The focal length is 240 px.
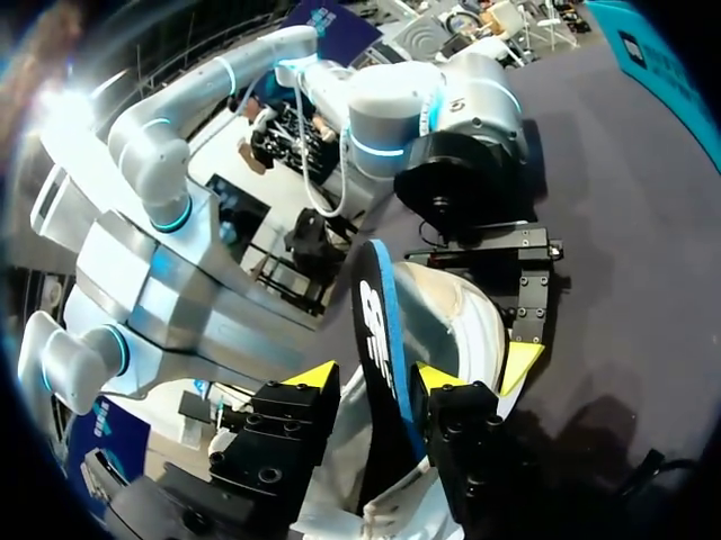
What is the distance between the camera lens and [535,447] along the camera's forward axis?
0.101 metres

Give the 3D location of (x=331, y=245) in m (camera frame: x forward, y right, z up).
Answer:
(2.170, -0.412, 0.288)

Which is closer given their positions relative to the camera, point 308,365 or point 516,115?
point 516,115

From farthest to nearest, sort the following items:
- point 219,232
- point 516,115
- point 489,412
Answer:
point 219,232, point 516,115, point 489,412

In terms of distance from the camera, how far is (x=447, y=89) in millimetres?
183

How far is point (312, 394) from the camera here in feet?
0.275

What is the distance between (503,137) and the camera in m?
0.155

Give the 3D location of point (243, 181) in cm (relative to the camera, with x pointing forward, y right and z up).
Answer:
(240.0, -160.9, 115.9)

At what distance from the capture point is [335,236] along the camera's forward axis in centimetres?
259.6

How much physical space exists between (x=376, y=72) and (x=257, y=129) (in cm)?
149.6

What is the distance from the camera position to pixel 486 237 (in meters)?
0.148

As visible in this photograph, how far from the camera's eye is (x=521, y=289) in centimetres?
13.0

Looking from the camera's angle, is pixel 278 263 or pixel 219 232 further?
pixel 278 263

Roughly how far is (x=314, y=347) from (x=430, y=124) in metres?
0.384

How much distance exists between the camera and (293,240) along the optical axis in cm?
225.4

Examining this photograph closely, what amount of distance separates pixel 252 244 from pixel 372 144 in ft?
8.452

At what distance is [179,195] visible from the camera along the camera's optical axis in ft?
1.059

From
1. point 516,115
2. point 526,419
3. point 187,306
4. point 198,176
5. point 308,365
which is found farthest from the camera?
point 198,176

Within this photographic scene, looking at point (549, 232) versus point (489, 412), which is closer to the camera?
point (489, 412)

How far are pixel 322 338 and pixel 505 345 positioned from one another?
32.7cm

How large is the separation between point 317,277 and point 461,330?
2.472 meters

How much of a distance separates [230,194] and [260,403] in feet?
9.084

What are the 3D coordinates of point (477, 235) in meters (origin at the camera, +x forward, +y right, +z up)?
(0.154, 0.071, 0.029)
